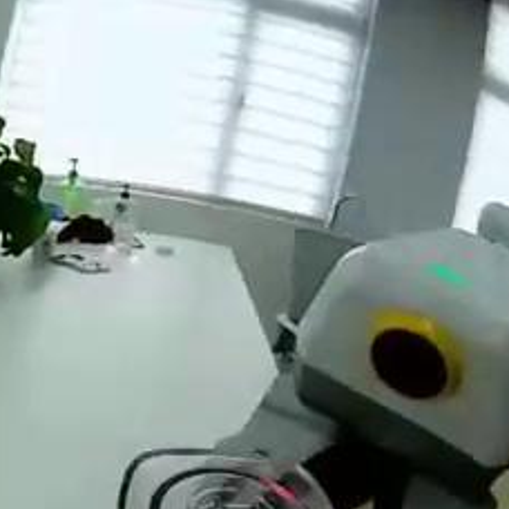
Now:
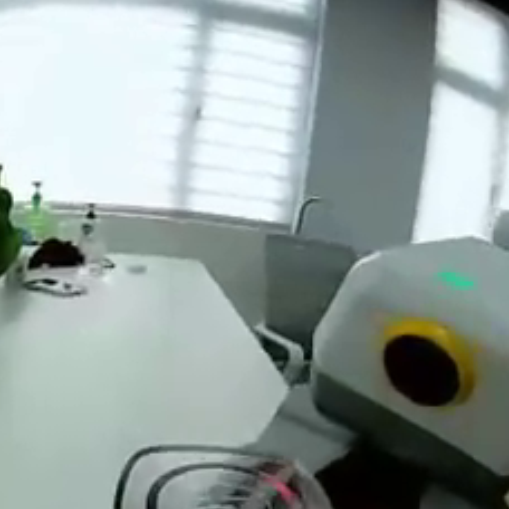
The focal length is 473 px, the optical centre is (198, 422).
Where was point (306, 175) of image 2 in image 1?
[345, 172]
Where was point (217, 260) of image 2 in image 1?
[245, 247]
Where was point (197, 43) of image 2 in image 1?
[244, 32]
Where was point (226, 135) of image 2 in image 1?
[268, 125]
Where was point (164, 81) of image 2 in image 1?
[209, 68]
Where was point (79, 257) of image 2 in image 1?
[109, 235]
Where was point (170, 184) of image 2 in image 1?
[209, 170]
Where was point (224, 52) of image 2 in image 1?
[270, 44]
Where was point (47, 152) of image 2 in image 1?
[90, 130]
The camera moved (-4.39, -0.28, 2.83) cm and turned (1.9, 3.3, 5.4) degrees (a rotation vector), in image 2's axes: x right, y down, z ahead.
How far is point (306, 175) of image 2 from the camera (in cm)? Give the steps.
Same point in image 1: (345, 172)
Lens distortion: too large to triangulate
Estimated depth ≈ 206.6 cm
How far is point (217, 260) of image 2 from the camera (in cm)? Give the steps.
Same point in image 1: (245, 247)
Lens distortion: too large to triangulate
Estimated depth ≈ 222.8 cm
